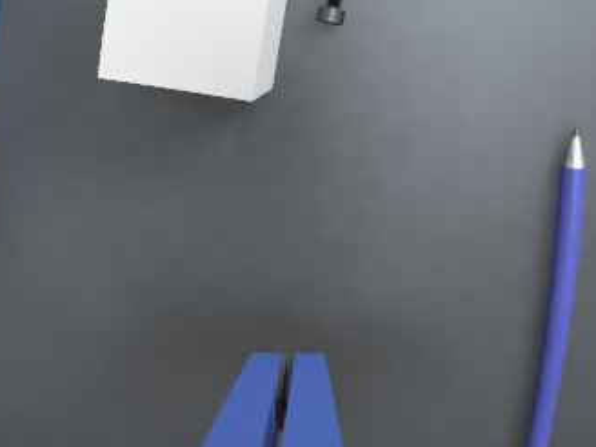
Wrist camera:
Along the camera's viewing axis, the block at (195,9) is 5.1 in out.
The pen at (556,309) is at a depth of 7.0 in.
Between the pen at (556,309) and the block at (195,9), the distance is 5.6 in.
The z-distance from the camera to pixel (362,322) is 7.6 in.
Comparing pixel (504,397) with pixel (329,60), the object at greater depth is pixel (504,397).
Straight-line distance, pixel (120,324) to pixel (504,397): 5.5 in.
